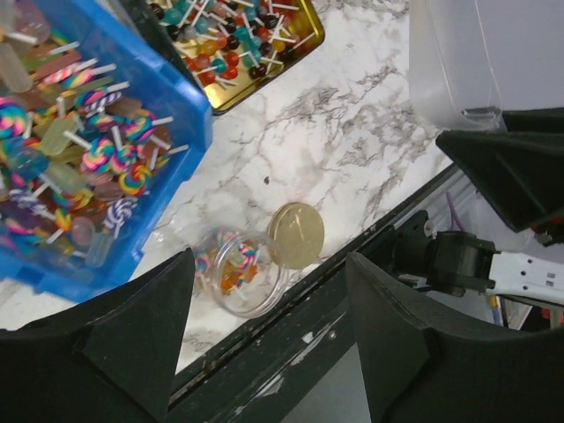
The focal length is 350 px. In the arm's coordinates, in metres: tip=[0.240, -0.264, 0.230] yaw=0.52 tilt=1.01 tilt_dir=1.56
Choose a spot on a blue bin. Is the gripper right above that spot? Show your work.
Blue bin: pixel (163, 90)
Where the gripper would land: (148, 231)
Offset right in the image: about -0.004 m
Offset up in the image: about 0.098 m
Image right, in the arm's axes = (cos(yaw), sin(yaw)) = (cos(0.52), sin(0.52)) = (0.868, 0.497)
Image up, in the arm's axes = (-sin(yaw), cos(yaw)) = (-0.497, 0.868)
Move = offset right * image right + offset up * image up = -0.004 * (0.868, 0.497) + 0.098 * (-0.497, 0.868) = (-0.052, 0.083) m
Goal = tip + move = (0.240, -0.264) + (-0.052, 0.083) = (0.188, -0.181) m
Length of the move = sqrt((-0.052)^2 + 0.083^2) = 0.098 m
Lined up (within 0.02 m)? 0.098 >= 0.02, so no
